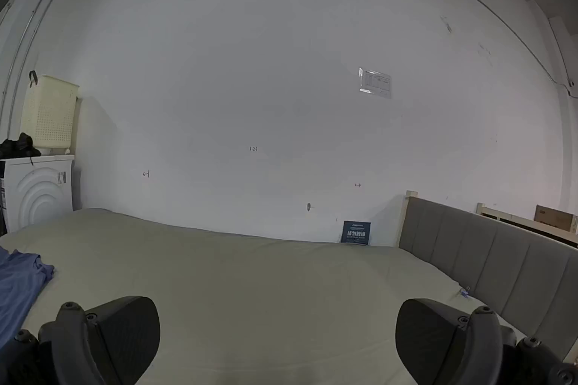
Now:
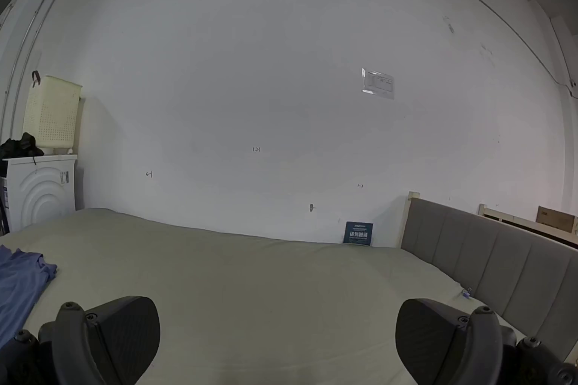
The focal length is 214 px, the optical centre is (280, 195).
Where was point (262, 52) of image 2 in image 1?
[259, 51]
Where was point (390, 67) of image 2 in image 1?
[387, 66]
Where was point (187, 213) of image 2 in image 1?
[184, 213]
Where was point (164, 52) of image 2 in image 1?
[162, 52]
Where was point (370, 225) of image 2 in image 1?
[367, 225]
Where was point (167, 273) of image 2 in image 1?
[164, 273]
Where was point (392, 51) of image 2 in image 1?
[389, 50]
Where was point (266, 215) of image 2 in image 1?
[264, 215]
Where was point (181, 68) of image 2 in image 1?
[178, 67]
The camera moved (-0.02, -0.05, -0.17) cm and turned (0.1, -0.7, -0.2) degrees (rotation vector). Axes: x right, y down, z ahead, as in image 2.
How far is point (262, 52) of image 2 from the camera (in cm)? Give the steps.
Same point in image 1: (259, 51)
Lens distortion: too large to triangulate
Estimated depth ≈ 104.4 cm
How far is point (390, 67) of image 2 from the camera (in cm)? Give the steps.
Same point in image 1: (387, 66)
Lens distortion: too large to triangulate
Estimated depth ≈ 107.1 cm
